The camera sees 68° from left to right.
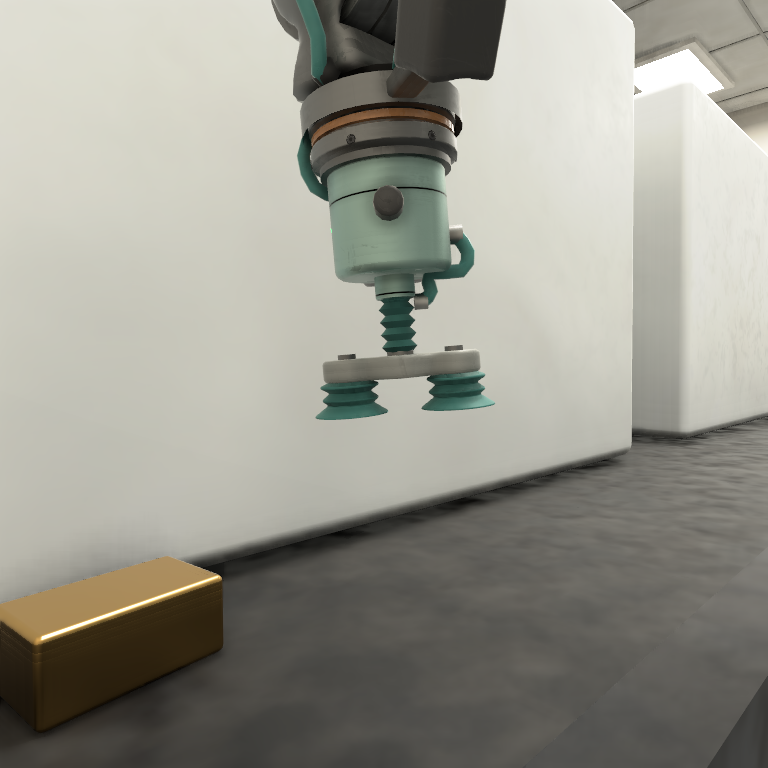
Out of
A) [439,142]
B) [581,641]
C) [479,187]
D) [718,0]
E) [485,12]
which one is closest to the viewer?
[485,12]

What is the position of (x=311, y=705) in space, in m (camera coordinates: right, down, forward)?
(-0.035, 0.156, 0.277)

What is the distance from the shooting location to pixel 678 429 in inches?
45.17

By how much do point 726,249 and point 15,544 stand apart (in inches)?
56.41

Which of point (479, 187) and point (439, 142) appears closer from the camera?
point (439, 142)

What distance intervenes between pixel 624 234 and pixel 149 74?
760 millimetres

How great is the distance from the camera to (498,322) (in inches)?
26.76

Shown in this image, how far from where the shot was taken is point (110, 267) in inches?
14.73

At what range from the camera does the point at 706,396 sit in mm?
1214

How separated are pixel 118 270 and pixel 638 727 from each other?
374 millimetres

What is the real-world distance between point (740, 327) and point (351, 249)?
1444mm

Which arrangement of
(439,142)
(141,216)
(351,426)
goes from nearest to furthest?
(439,142), (141,216), (351,426)

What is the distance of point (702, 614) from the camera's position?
284 mm

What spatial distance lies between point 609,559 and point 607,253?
54.9 cm

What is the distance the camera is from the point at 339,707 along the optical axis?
276 mm

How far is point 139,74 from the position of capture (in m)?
0.385

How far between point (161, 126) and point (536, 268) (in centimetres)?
49.0

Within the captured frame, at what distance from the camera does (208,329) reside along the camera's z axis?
42.3 cm

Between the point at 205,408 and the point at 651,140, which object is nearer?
the point at 205,408

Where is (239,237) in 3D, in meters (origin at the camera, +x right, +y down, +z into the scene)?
(-0.111, -0.113, 0.439)

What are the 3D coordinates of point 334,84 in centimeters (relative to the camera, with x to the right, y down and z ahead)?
(-1.9, -11.5, 22.0)

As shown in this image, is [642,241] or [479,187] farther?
[642,241]

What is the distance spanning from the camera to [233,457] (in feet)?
1.441
